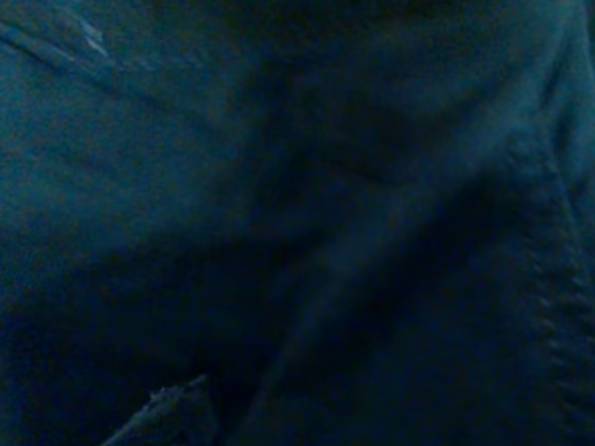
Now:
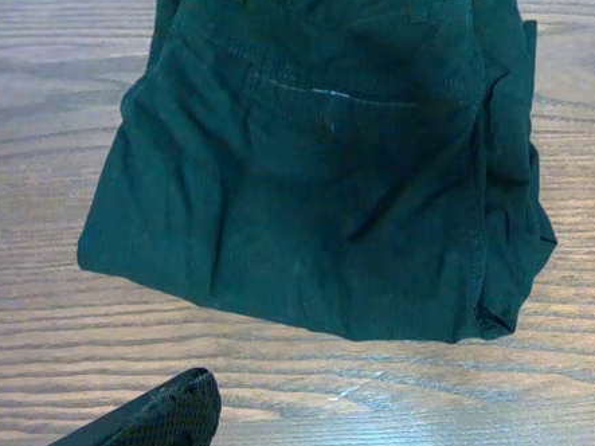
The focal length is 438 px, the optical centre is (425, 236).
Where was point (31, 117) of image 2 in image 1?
out of view
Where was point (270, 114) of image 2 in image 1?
out of view
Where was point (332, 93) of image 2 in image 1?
out of view
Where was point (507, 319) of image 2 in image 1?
out of view
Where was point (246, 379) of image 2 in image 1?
out of view
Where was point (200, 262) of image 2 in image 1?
out of view
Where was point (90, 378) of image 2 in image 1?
out of view
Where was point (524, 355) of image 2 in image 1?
out of view
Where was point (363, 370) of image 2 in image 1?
out of view
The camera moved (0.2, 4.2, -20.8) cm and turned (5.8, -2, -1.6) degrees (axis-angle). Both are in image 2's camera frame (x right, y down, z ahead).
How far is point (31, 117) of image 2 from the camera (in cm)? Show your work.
Same point in image 1: out of view, so can't triangulate
Depth ~ 33.6 cm
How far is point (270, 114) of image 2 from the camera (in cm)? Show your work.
Same point in image 1: out of view, so can't triangulate
Depth ~ 30.4 cm
